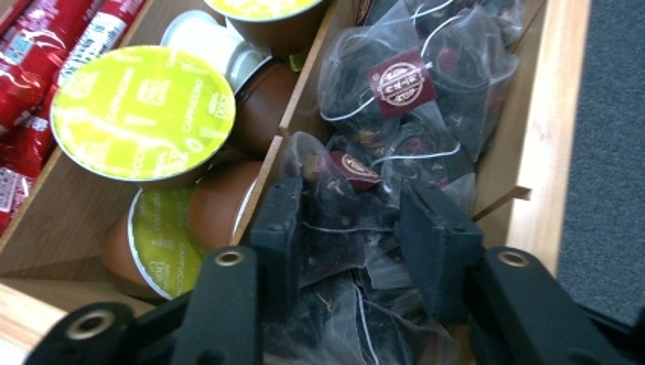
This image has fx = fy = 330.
Prompt: I'd like the distance from the camera to the surface at column 444, row 177. In millimeters, please.
Response: The surface at column 444, row 177 lies at roughly 124 millimetres from the camera.

Prompt: Let me know the depth of the surface at column 216, row 236. In millimeters, please.
Response: The range from the camera to the surface at column 216, row 236 is 115 millimetres.

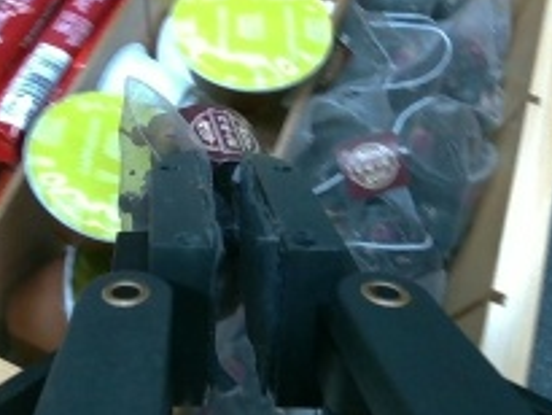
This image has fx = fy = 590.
Prompt: I'd like the distance from the camera to the surface at column 195, row 41. In millimeters, please.
Response: The surface at column 195, row 41 lies at roughly 184 millimetres from the camera.

Prompt: Let me know the depth of the surface at column 437, row 278. In millimeters, please.
Response: The range from the camera to the surface at column 437, row 278 is 209 millimetres.

